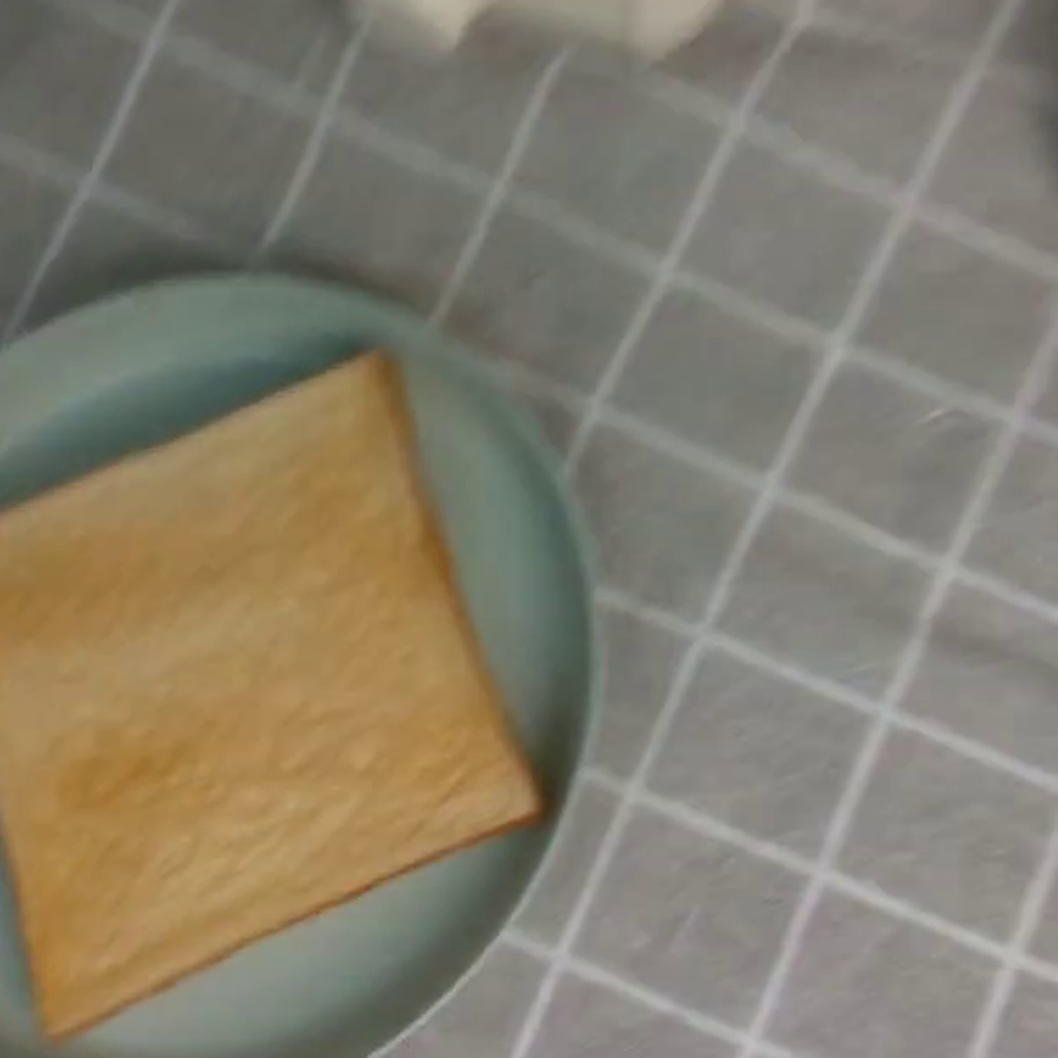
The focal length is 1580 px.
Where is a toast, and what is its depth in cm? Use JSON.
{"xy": [224, 674], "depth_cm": 34.7}
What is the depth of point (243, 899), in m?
0.339
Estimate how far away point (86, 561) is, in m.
0.353
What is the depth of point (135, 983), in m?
0.337
